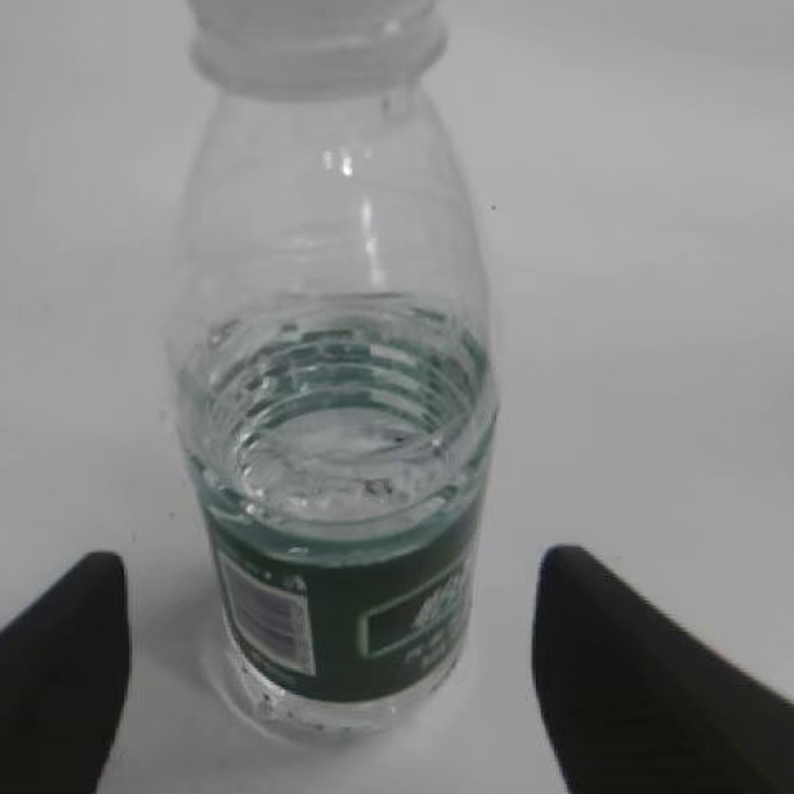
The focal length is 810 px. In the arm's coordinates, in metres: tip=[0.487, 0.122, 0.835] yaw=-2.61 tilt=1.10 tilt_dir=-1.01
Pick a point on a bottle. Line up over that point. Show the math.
Bottle: pixel (363, 500)
Going straight down, the gripper lands at: (350, 791)
Error right in the picture ≈ 0.006 m
Error up in the picture ≈ 0.023 m
Picture right, in the arm's axes = (cos(yaw), sin(yaw)) = (cos(-2.61), sin(-2.61)) = (-0.862, -0.507)
Picture up, in the arm's axes = (-sin(yaw), cos(yaw)) = (0.507, -0.862)
Move = error right · picture right + error up · picture up = 0.006 · (-0.862, -0.507) + 0.023 · (0.507, -0.862) = (0.006, -0.023) m
Target = tip + move = (0.487, 0.122) + (0.006, -0.023) = (0.493, 0.099) m
Length of the move = √(0.006² + (-0.023)²) = 0.024 m
Lined up before moving (within 0.02 m)? 0.024 ≥ 0.02, so no
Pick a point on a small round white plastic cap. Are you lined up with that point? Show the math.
Small round white plastic cap: pixel (263, 48)
Going straight down, the gripper lands at: (350, 791)
Error right in the picture ≈ -0.039 m
Error up in the picture ≈ 0.389 m
Picture right, in the arm's axes = (cos(yaw), sin(yaw)) = (cos(-2.61), sin(-2.61)) = (-0.862, -0.507)
Picture up, in the arm's axes = (-sin(yaw), cos(yaw)) = (0.507, -0.862)
Move = error right · picture right + error up · picture up = -0.039 · (-0.862, -0.507) + 0.389 · (0.507, -0.862) = (0.231, -0.316) m
Target = tip + move = (0.487, 0.122) + (0.231, -0.316) = (0.718, -0.194) m
Length of the move = √(0.231² + (-0.316)²) = 0.391 m
Lined up (within 0.02 m)? 0.391 ≥ 0.02, so no
